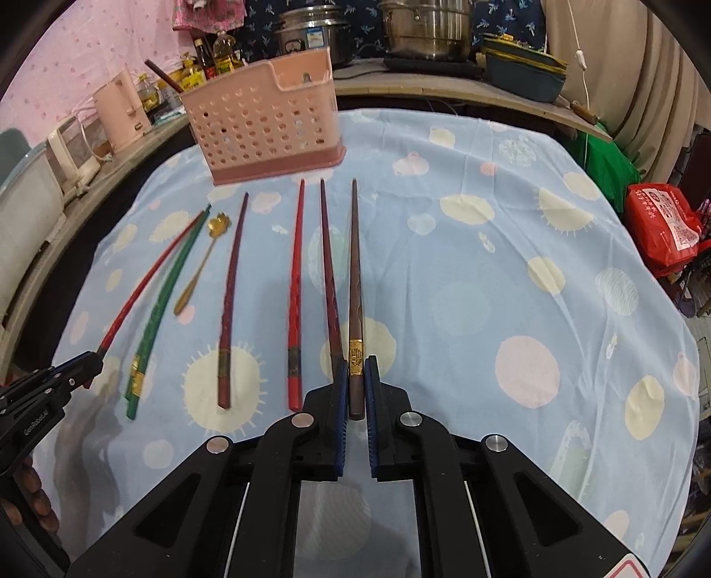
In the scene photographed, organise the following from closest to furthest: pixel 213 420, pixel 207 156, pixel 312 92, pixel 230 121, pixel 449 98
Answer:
pixel 213 420 < pixel 312 92 < pixel 230 121 < pixel 207 156 < pixel 449 98

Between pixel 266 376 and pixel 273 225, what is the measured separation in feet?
0.48

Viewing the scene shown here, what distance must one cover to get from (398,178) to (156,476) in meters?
0.34

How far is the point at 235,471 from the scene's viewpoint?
0.06 meters

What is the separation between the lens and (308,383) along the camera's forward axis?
156mm

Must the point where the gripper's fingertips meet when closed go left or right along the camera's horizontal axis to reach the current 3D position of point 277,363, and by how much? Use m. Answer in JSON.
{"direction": "left", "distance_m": 0.051}

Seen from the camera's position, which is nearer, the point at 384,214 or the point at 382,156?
the point at 384,214

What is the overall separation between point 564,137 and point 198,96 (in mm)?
835

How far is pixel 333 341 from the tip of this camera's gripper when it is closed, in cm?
4.4

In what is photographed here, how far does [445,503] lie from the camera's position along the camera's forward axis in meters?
0.04

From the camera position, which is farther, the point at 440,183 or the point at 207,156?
the point at 207,156

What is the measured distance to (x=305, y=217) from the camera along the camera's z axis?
0.798ft

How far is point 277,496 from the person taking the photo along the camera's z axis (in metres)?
0.04

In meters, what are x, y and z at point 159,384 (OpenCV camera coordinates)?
(-0.149, 0.064, 0.161)

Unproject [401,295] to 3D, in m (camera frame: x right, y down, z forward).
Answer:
(0.029, -0.003, 0.183)

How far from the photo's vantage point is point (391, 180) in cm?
26.4

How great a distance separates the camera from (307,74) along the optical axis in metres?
0.24

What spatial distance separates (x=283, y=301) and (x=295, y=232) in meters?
0.07

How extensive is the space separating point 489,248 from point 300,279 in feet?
0.48

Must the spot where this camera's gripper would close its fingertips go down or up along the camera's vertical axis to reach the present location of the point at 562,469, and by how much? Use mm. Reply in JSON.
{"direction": "down", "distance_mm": 59}

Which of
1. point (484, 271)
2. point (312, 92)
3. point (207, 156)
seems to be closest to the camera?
point (484, 271)

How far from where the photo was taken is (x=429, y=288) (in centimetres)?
18.3

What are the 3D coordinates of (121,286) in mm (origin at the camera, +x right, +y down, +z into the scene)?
(-270, -14, 229)

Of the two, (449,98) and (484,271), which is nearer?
(484,271)

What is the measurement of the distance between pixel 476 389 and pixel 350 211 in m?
0.18

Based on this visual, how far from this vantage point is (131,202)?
0.51 metres

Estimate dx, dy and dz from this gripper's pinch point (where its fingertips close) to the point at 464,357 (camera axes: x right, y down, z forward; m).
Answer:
(0.062, -0.002, 0.023)
